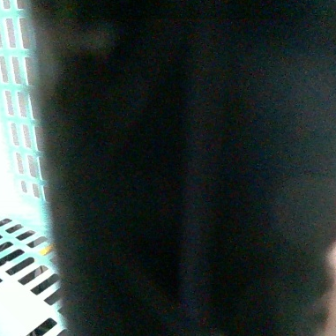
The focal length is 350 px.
1. Which of the point at (15, 256) or the point at (6, 182) is the shorter distance from the camera?
The point at (15, 256) is closer.
2. Which of the point at (6, 159) or the point at (4, 61) is the shorter distance from the camera?
The point at (4, 61) is closer.
3. I want to know how far the point at (8, 253) is from the camera. A rough figure will do.
Roughly 0.27 meters from the viewpoint.
4. depth from camera for the point at (11, 82)
A rough figure will do.
The point at (11, 82) sits about 0.26 meters away.
5. Can you tell how far the point at (3, 262) is from the camera? A rough figure will do.
Estimated at 0.26 meters.
